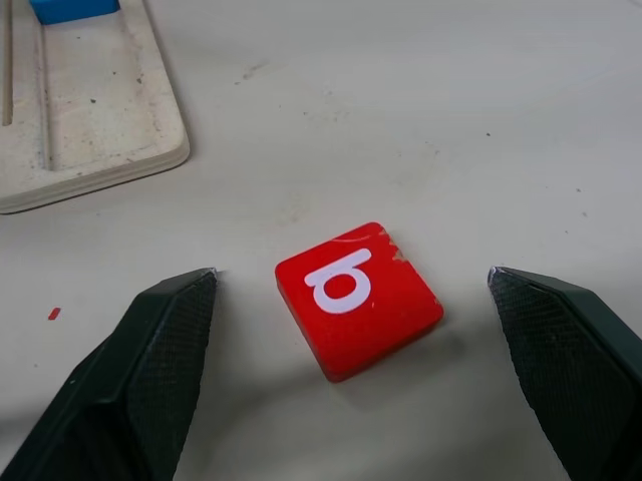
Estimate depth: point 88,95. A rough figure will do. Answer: 14 centimetres.
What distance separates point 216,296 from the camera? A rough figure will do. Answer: 10 centimetres.
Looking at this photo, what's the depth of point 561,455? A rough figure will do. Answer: 7 centimetres.
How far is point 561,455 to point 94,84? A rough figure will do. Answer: 18 centimetres.
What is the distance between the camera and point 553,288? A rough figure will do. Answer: 8 centimetres.
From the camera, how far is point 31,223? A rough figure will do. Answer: 11 centimetres.
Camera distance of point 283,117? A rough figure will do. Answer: 14 centimetres.
